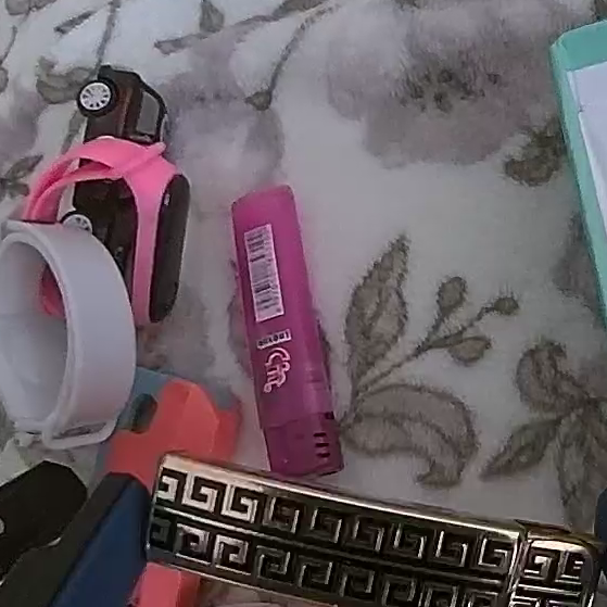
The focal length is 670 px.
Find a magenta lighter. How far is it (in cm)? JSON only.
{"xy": [291, 378], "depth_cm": 16.4}
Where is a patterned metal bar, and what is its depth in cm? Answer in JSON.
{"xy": [418, 565], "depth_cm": 10.4}
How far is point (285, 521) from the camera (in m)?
0.107
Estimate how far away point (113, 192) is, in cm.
18.2
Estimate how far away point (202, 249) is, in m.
0.198
